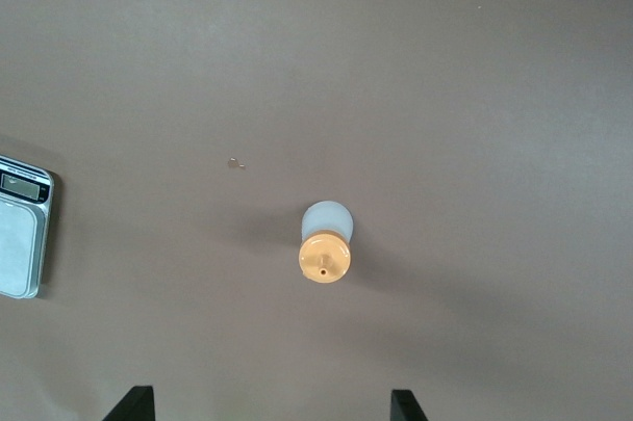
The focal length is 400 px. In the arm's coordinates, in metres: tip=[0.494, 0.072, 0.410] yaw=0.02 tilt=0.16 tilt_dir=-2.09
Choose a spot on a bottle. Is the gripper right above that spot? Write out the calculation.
Bottle: pixel (327, 243)
Going straight down, the gripper lands at: (310, 246)
Offset right in the image ≈ 0.017 m
Offset up in the image ≈ 0.004 m
Image right, in the arm's axes = (cos(yaw), sin(yaw)) = (cos(0.02), sin(0.02)) = (1.000, 0.020)
Image up, in the arm's axes = (-sin(yaw), cos(yaw)) = (-0.020, 1.000)
Move = offset right × image right + offset up × image up = 0.017 × (1.000, 0.020) + 0.004 × (-0.020, 1.000) = (0.017, 0.004) m
New position = tip + move = (0.494, 0.072) + (0.017, 0.004) = (0.511, 0.076) m
Distance to move = √(0.017² + 0.004²) = 0.017 m
Lined up (within 0.02 m)? 0.017 < 0.02, so yes
